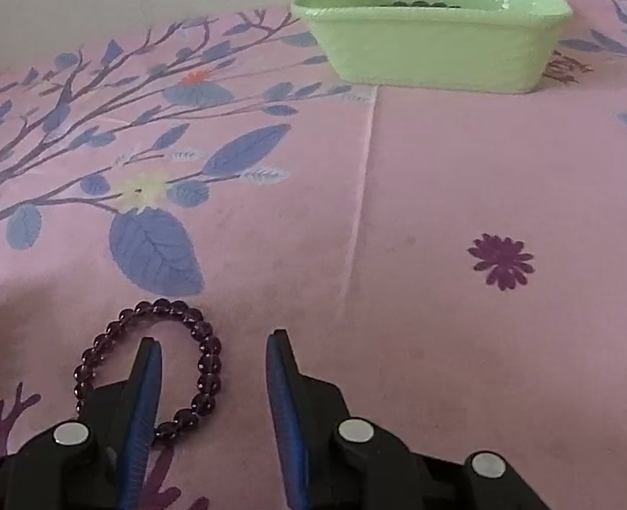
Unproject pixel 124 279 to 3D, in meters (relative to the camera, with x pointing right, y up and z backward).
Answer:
(-0.080, -0.011, -0.179)

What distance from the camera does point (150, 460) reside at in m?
0.12

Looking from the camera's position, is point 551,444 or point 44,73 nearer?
point 551,444

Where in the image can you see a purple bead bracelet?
(207,362)

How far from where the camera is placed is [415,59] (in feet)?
0.77

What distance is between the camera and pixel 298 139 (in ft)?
0.75

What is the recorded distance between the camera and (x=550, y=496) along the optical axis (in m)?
0.10

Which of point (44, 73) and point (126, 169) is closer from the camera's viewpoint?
point (126, 169)

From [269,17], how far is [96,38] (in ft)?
0.69

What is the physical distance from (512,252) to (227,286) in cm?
11.2

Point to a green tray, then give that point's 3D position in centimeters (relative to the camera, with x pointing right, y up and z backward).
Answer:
[432, 42], at (7.1, 11.4, -22.1)

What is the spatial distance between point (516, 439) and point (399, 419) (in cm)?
3.7

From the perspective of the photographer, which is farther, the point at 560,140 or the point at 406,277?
the point at 560,140

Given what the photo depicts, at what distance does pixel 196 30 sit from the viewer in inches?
15.51

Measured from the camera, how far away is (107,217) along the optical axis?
0.21m

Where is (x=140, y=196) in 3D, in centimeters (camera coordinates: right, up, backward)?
(-8.9, 3.0, -21.7)

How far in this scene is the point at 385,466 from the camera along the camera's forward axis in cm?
7.1

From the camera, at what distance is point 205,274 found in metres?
0.17

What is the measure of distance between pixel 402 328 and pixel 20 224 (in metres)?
0.22
